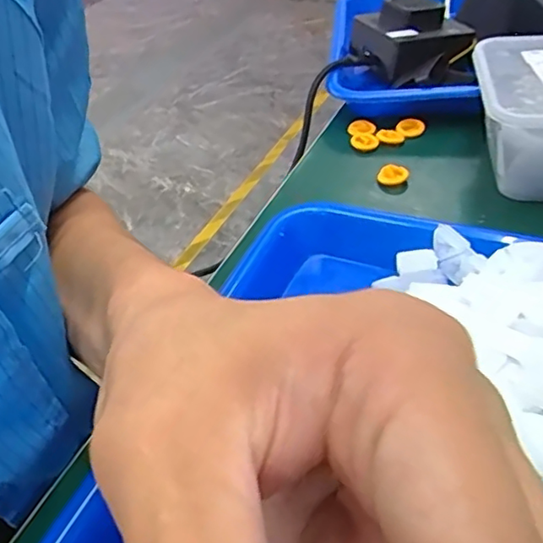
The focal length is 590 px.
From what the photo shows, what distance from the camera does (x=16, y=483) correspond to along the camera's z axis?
0.758 ft

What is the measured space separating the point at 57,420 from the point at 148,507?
165mm

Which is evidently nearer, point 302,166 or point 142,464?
point 142,464

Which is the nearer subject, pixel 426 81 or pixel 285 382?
pixel 285 382

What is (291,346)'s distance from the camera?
111 millimetres

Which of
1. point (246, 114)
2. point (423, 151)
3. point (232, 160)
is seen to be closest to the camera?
point (423, 151)

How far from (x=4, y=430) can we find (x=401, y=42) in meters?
0.395

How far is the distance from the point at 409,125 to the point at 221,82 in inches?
69.40

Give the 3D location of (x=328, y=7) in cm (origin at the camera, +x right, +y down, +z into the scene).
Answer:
(25.0, -115.6, 256.3)

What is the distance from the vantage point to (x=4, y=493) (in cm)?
22.7

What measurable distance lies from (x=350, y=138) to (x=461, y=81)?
8.8 centimetres

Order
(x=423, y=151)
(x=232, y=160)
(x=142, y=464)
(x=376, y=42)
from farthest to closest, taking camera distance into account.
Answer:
(x=232, y=160) > (x=376, y=42) > (x=423, y=151) > (x=142, y=464)

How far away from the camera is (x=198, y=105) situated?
2.030 m

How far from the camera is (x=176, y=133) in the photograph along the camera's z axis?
5.846 feet

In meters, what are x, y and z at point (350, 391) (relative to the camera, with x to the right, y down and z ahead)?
(0.013, 0.020, 0.101)

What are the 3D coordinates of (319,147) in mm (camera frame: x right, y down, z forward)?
(36, -94, 449)

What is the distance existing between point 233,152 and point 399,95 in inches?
51.95

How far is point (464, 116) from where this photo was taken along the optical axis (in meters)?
0.438

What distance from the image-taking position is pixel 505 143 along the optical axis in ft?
1.137

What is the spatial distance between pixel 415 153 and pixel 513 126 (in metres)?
0.098

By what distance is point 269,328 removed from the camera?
0.379 feet

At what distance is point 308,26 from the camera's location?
94.74 inches

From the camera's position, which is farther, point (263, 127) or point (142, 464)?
point (263, 127)
